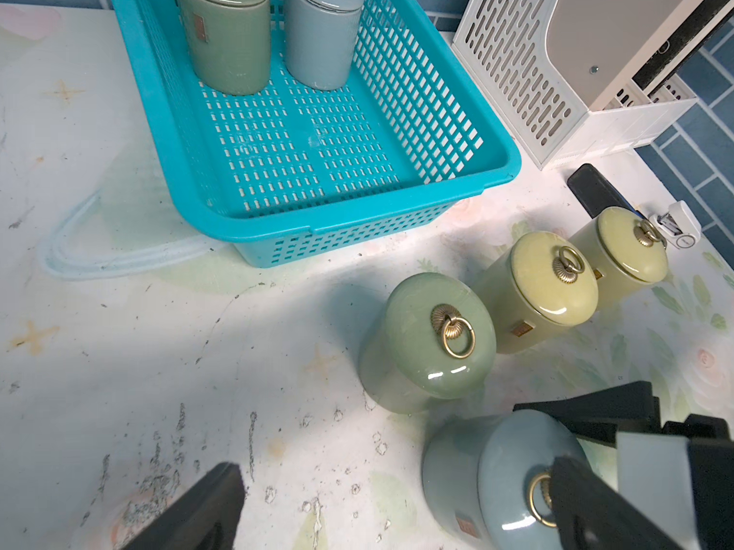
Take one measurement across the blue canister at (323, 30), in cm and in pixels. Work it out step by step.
Actual size ≈ 7.8 cm
Edge pixels: (285, 30), (357, 30)
Apparent size = 357 − 285 = 72 px
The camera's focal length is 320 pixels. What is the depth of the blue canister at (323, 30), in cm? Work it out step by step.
Depth = focal length × actual size ÷ apparent size = 320 × 7.8 ÷ 72 = 34.7 cm
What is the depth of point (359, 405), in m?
0.258
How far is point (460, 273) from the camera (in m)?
0.346
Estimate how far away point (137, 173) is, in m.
0.282
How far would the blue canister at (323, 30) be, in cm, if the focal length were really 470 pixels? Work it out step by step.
Depth = focal length × actual size ÷ apparent size = 470 × 7.8 ÷ 72 = 50.9 cm
